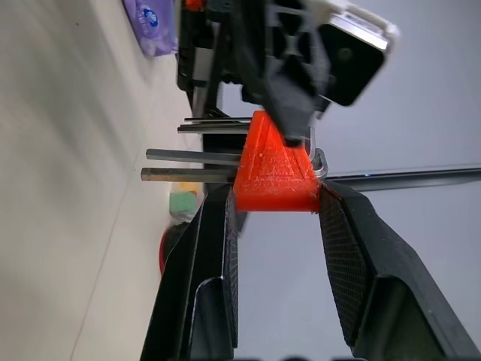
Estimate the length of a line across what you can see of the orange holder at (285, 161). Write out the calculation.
Actual span ≈ 2.7 cm
Edges: (240, 161), (311, 161)
Span in pixels = 311 - 240 = 71 px
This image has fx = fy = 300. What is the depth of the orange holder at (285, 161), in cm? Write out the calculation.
Depth = focal length * actual span / span in pixels = 300 * 2.7 / 71 = 11.4 cm
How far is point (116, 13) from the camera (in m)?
0.415
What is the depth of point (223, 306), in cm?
6.3
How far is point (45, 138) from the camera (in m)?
0.257
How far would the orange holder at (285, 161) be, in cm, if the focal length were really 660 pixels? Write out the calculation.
Depth = focal length * actual span / span in pixels = 660 * 2.7 / 71 = 25.1 cm
